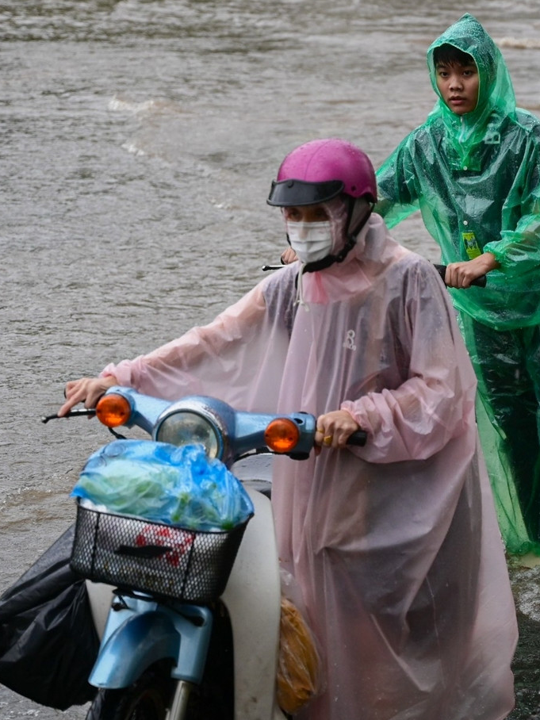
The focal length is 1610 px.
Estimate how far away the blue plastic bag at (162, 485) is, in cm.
294.3
